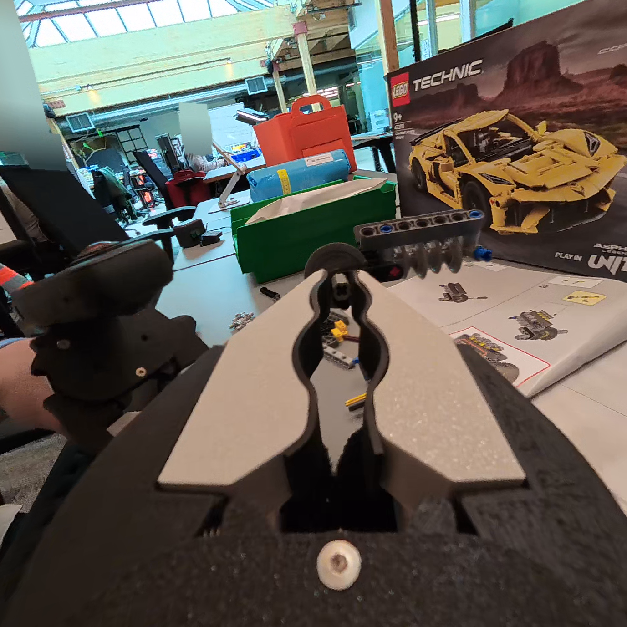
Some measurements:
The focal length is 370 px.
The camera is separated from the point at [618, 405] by 23.3cm.
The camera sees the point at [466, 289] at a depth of 43.2cm.
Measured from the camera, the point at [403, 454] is 6.7cm away.
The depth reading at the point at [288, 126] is 140.3cm.
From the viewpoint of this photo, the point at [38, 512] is 27.3cm away.
